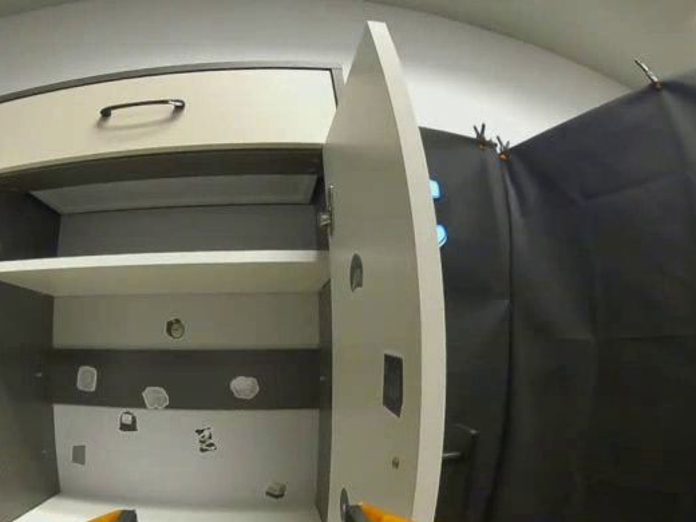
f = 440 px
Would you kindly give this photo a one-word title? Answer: Cupboard
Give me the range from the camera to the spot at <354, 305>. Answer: 39.3 cm
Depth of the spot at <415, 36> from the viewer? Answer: 177.3 cm
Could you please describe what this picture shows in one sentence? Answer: A pale cabinet with a drawer at the top stands with its door open, showing a shelf and a back panel dotted with stickers, while dark sheets hang to the right and orange-tipped gripper fingers show at the bottom edge.
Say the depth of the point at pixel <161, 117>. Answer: 51.8 cm
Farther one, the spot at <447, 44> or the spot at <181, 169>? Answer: the spot at <447, 44>
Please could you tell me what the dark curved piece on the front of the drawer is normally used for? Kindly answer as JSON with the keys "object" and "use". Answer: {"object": "drawer handle", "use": "pulling the drawer open and pushing it closed"}
